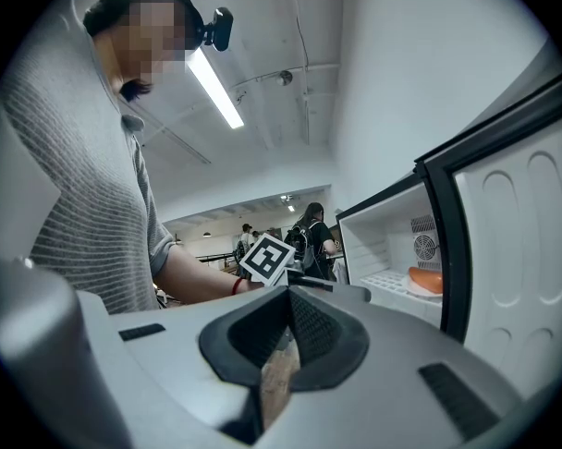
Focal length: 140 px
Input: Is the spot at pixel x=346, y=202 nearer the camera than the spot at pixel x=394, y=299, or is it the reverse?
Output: the spot at pixel x=394, y=299
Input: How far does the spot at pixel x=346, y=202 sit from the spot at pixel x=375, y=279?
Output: 2.40 metres
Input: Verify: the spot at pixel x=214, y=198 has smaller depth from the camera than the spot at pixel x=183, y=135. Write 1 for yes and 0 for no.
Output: 0
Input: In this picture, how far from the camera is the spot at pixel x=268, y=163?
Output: 2.87 metres
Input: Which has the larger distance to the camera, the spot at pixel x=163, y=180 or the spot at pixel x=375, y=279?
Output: the spot at pixel x=163, y=180
